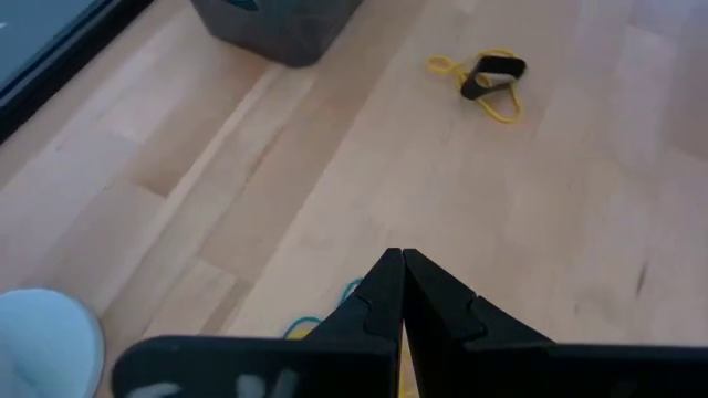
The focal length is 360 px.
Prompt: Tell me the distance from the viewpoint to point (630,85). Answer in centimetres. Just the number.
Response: 31.7

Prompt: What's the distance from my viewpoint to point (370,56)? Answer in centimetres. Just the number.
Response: 32.5

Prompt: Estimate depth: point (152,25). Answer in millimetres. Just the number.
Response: 335

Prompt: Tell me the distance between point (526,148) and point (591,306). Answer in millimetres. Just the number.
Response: 126

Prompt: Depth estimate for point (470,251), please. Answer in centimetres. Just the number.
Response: 25.2

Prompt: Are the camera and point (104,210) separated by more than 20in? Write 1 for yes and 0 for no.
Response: 0

